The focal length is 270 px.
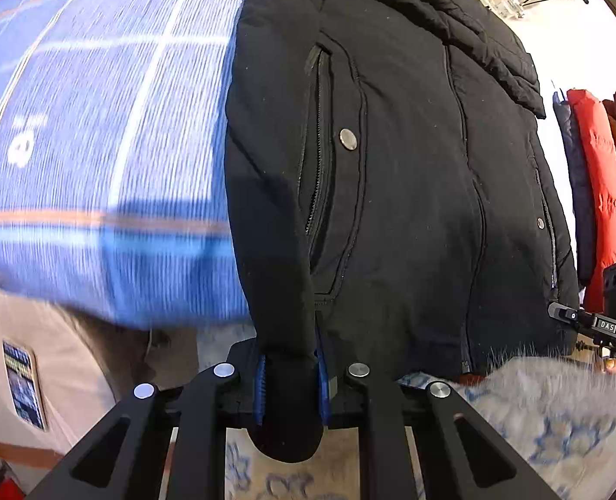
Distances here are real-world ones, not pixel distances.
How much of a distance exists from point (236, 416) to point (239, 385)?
13 mm

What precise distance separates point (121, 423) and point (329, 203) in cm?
16.0

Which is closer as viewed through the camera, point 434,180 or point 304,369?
point 304,369

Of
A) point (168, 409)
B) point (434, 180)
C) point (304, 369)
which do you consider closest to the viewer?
point (168, 409)

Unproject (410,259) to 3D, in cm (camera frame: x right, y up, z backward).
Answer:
(8.9, -0.8, -21.8)

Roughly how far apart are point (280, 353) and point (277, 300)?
2.2cm

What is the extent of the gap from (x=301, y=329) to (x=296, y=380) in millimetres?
20

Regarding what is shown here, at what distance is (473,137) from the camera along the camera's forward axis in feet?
0.88

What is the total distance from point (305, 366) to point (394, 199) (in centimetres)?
15.8

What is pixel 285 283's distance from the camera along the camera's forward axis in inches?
3.90

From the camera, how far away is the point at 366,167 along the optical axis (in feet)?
0.62

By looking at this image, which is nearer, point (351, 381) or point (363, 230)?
point (351, 381)

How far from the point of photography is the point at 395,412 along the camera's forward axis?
0.206 feet

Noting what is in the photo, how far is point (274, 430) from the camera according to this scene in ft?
0.28

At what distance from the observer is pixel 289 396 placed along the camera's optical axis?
8.8cm

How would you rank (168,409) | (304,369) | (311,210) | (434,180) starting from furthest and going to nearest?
1. (434,180)
2. (311,210)
3. (304,369)
4. (168,409)

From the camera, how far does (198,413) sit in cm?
6.1

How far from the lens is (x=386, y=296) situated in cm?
20.6

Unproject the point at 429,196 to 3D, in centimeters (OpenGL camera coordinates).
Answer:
(11.5, 5.0, -23.0)

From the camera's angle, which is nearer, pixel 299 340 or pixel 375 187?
pixel 299 340

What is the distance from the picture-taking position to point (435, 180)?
0.767ft

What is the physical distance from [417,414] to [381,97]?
0.796 feet

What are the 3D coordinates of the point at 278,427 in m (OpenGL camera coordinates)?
(-0.010, -0.068, -0.085)
